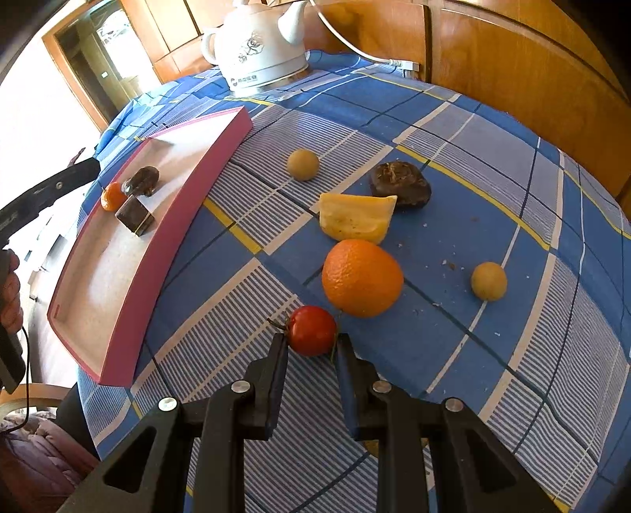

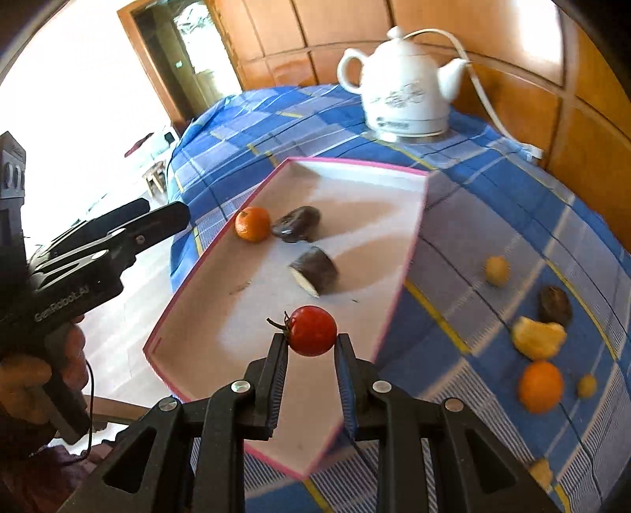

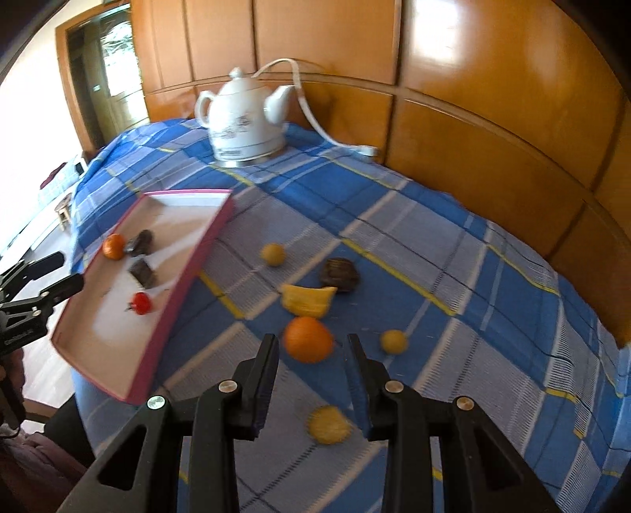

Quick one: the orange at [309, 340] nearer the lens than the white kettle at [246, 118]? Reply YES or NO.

YES

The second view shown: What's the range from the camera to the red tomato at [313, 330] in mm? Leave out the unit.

115

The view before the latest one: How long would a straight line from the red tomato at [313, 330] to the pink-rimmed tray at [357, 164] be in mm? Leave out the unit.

227

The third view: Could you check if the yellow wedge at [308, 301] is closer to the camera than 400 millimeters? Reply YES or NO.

YES

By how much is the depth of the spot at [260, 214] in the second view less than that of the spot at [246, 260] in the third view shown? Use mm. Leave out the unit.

38

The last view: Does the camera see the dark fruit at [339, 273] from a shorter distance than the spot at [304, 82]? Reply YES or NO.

YES

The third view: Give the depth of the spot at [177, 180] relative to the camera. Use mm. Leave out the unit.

415

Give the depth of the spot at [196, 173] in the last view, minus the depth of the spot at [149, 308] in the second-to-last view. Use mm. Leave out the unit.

-612

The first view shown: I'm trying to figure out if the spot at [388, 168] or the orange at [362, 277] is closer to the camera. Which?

orange at [362, 277]

